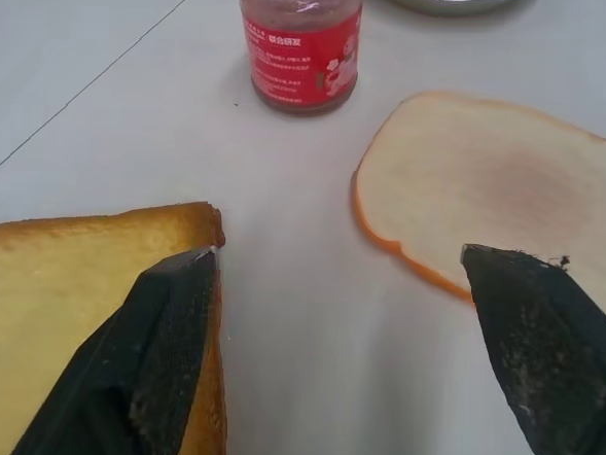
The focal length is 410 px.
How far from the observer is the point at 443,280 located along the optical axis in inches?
6.15

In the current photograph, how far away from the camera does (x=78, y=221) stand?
0.150 m

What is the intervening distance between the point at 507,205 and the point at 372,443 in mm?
109

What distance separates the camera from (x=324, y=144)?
0.203 metres

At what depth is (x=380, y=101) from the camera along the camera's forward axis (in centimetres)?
21.9

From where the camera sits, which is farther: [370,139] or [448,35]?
[448,35]

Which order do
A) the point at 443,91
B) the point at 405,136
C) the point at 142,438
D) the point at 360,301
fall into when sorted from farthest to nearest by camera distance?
1. the point at 443,91
2. the point at 405,136
3. the point at 360,301
4. the point at 142,438

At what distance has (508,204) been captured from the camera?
170 millimetres

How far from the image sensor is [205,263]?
9.8cm

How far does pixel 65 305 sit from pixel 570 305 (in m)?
0.136

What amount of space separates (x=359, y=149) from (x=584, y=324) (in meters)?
0.148

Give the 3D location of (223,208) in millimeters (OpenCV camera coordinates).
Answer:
(-36, -9, 186)

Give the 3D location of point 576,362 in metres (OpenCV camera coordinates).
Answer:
(0.043, 0.021, 0.062)

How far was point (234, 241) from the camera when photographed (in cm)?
17.7

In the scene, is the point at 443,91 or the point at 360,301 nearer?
the point at 360,301

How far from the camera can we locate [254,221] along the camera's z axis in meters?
0.182

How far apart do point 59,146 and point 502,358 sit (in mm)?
224

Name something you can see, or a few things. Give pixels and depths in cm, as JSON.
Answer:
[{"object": "toasted slice", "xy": [81, 303], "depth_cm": 13.0}]
